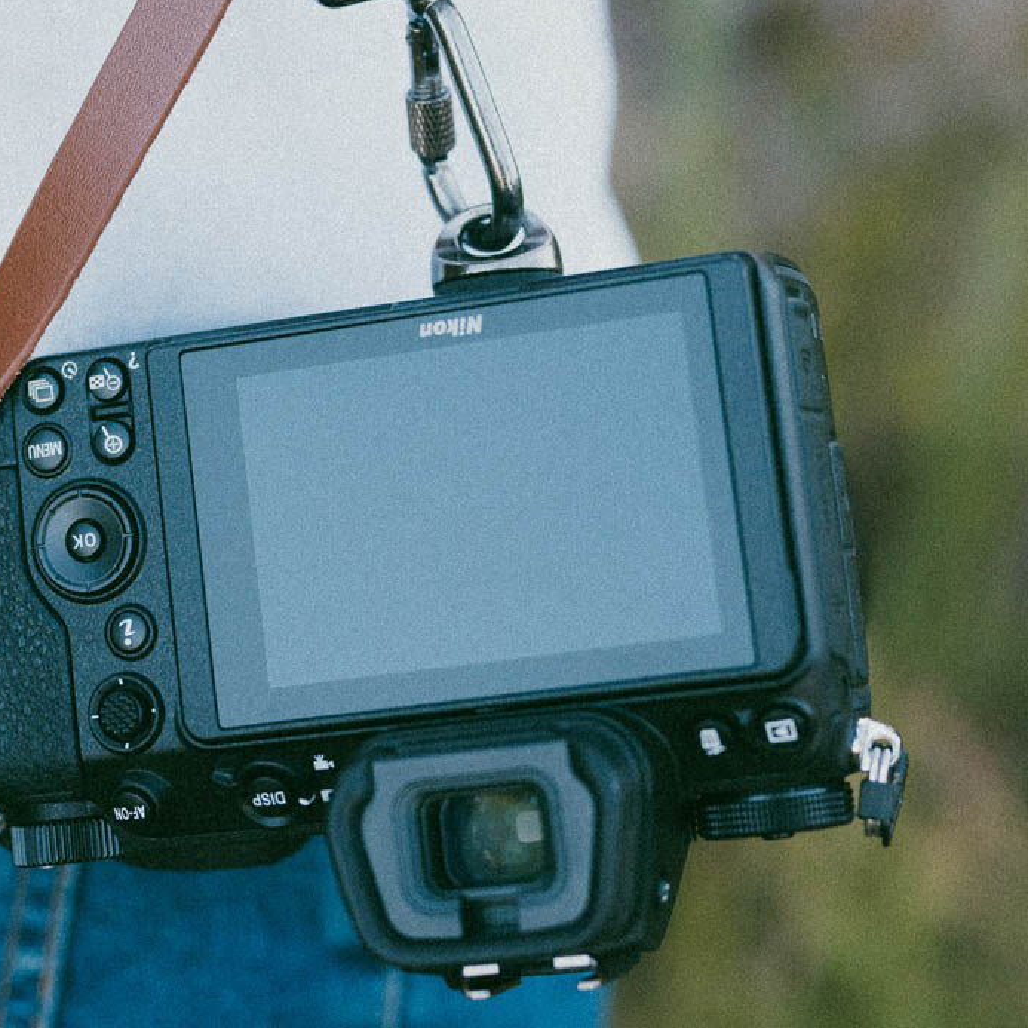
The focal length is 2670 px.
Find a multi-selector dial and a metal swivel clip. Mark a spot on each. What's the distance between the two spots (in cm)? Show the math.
Multi-selector dial: at (85, 542), depth ≈ 40.8 cm
Metal swivel clip: at (429, 86), depth ≈ 38.4 cm
Difference in the image plane ≈ 8.6 cm
Depth difference = 40.8 - 38.4 = 2.4 cm
Distance = √(difference in the image plane² + depth difference²) = √(8.6² + 2.4²) = 8.9 cm
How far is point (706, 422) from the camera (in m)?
0.384
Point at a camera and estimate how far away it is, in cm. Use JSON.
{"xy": [429, 603], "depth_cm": 38.8}
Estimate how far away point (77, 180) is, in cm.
36.7
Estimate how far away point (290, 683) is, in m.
0.396
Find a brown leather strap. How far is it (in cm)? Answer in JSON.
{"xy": [137, 89], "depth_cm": 36.6}
